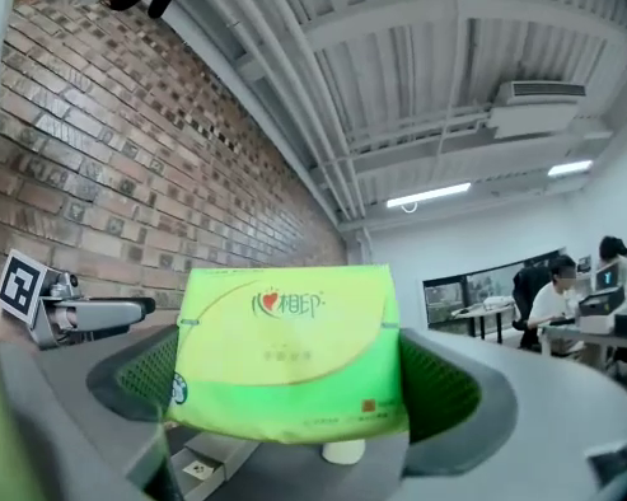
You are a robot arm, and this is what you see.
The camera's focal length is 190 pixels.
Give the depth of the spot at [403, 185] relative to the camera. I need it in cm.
approximately 312.8 centimeters
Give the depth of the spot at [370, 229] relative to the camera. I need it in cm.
approximately 367.1 centimeters
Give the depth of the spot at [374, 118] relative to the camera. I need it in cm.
approximately 186.7 centimeters
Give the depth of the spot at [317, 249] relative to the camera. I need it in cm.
approximately 212.5 centimeters
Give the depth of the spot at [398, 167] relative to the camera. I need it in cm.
approximately 230.1 centimeters
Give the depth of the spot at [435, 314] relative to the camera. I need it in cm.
approximately 330.1 centimeters
